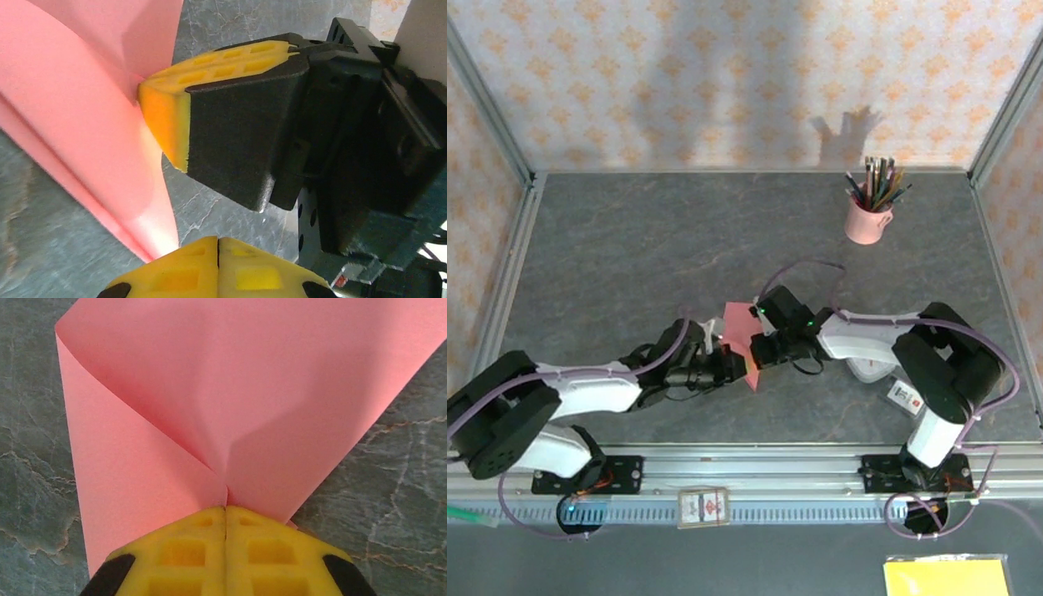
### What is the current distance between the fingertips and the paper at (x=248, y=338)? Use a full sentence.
Measured at the fingertips, my distance to the paper at (x=248, y=338) is 5.5cm.

